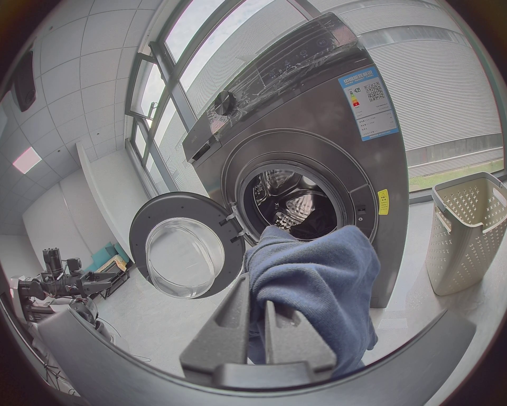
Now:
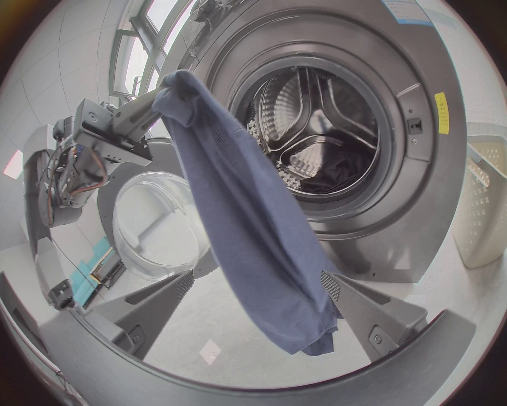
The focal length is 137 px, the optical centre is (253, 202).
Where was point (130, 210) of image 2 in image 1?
[161, 242]
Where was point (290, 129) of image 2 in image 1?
[286, 181]
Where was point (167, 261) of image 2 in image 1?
[184, 282]
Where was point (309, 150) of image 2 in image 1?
[301, 198]
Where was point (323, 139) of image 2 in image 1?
[311, 192]
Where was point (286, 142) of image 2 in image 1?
[283, 191]
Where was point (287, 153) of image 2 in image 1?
[284, 199]
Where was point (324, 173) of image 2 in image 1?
[308, 223]
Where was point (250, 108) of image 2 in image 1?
[256, 178]
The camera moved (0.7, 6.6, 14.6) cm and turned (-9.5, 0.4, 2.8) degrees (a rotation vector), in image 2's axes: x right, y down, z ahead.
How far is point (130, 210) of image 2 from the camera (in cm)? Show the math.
Same point in image 1: (161, 242)
Lens distortion: too large to triangulate
Estimated depth ≈ 29.3 cm
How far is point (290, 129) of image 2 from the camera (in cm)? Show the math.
Same point in image 1: (286, 181)
Lens distortion: too large to triangulate
Estimated depth ≈ 47.6 cm
